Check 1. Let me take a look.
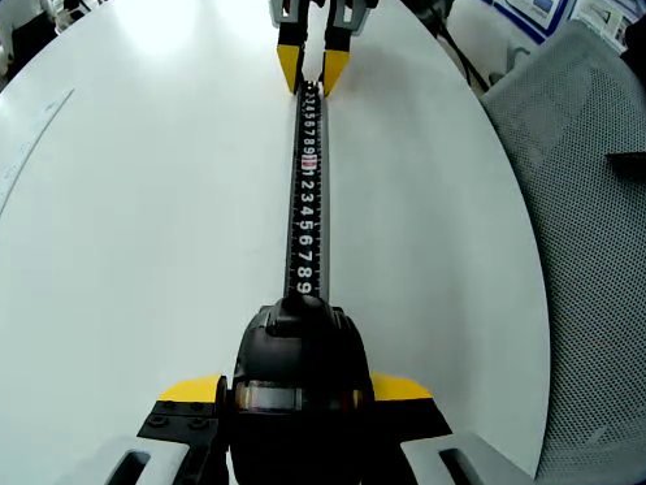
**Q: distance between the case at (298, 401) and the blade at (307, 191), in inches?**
5.3 inches

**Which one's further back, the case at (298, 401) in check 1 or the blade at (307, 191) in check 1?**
the blade

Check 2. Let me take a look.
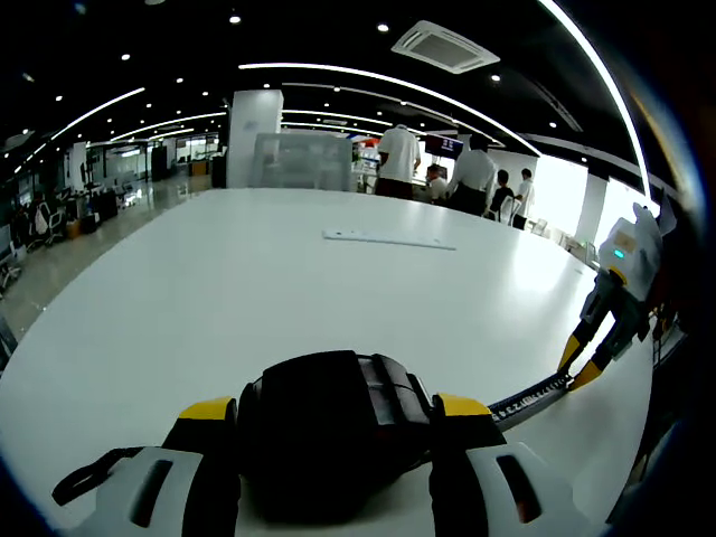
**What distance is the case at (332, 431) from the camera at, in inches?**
2.4 inches

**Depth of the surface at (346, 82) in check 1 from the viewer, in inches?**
9.7 inches

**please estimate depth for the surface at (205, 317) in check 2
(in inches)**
7.9 inches

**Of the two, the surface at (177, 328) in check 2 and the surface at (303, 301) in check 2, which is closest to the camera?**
the surface at (177, 328) in check 2

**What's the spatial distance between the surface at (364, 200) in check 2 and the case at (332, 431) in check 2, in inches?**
30.2 inches

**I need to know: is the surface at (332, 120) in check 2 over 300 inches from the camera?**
no

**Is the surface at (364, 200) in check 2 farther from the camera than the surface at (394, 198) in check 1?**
yes

